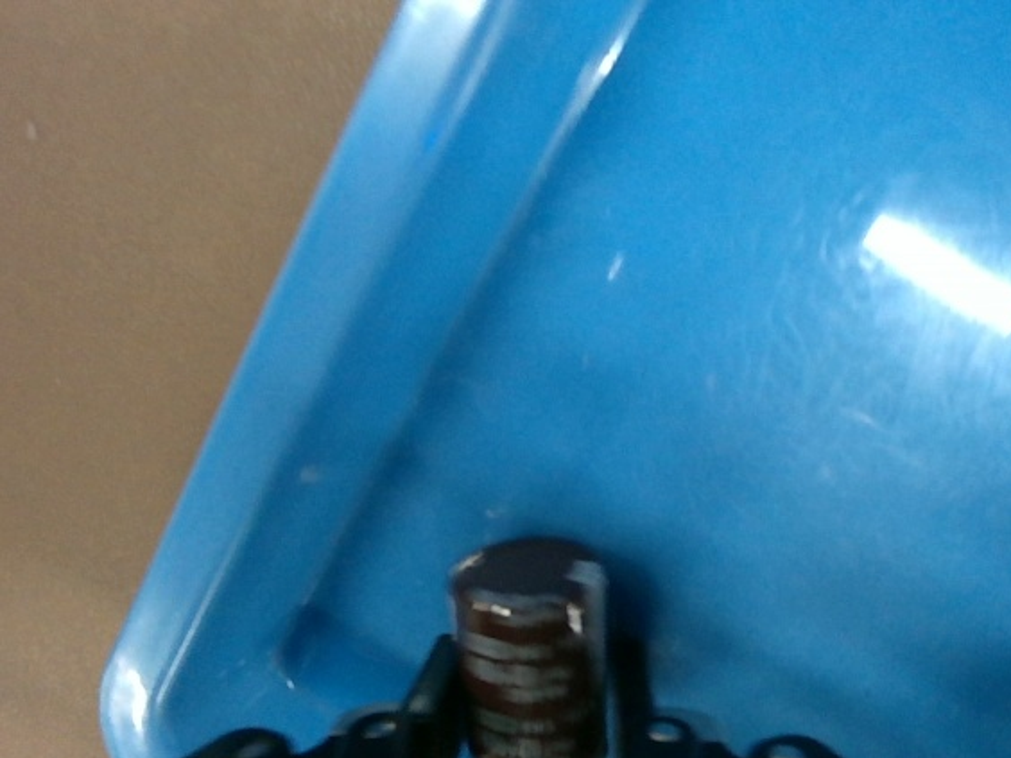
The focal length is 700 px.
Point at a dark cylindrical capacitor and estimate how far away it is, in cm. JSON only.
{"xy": [527, 672], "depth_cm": 12.8}
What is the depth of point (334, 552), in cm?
15.3
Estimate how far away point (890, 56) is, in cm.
11.4
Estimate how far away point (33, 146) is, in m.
0.14
